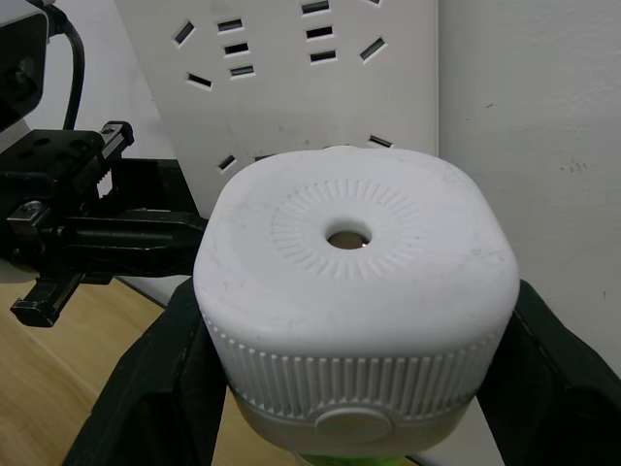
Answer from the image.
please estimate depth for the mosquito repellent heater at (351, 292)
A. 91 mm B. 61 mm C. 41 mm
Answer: B
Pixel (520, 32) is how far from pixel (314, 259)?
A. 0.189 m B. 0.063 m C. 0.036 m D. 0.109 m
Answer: D
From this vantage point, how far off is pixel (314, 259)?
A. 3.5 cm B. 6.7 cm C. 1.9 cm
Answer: B
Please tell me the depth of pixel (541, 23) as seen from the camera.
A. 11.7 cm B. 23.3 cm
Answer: A
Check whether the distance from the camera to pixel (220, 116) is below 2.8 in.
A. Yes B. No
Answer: B
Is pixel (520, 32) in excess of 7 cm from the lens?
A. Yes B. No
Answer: A
